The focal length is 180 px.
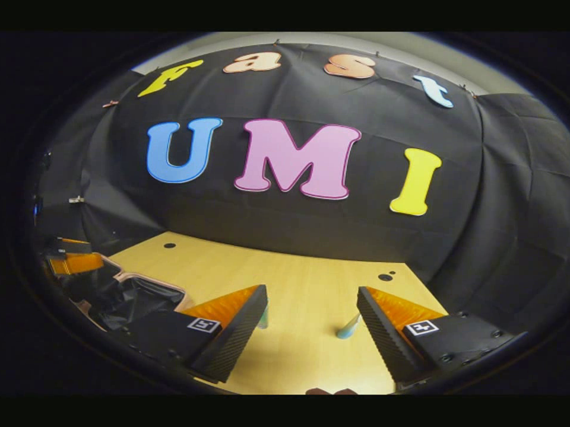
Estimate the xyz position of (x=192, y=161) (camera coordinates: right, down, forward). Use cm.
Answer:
(-36.5, -23.4, 58.7)

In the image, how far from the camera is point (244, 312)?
9.3 centimetres

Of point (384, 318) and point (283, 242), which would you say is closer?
point (384, 318)

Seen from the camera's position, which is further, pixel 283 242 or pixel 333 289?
pixel 283 242

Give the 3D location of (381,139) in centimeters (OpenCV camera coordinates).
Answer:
(30.2, -28.7, 47.7)

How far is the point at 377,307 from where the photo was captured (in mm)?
92

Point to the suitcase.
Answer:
[132, 297]

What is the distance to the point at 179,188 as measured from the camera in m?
0.65

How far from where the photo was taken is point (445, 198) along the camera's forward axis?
495 mm

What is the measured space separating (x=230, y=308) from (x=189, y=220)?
0.72 meters

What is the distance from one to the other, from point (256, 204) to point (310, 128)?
34.4 centimetres

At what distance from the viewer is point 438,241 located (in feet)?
1.85

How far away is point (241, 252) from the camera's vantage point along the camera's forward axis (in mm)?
700

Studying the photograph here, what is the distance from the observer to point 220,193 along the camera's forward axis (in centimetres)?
63.0

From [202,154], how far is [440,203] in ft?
3.11

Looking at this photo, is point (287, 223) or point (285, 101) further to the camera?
point (287, 223)

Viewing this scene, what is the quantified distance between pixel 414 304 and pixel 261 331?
35.5cm

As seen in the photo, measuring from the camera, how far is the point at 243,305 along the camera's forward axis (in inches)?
4.14
